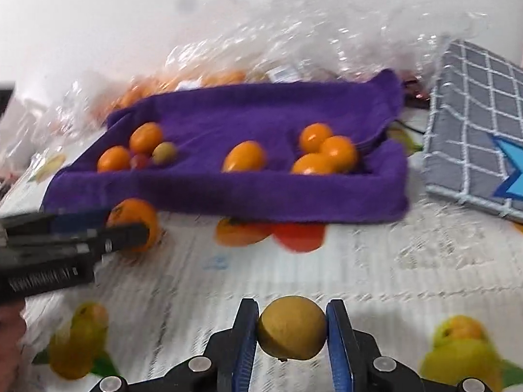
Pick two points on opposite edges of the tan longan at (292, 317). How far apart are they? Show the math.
Real size ≈ 2.5 cm
Edges: (292, 295), (292, 359)
Size in pixels = 359 − 295 = 64 px
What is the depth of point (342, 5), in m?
0.320
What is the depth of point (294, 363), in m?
0.149
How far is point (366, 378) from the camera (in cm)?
7.4
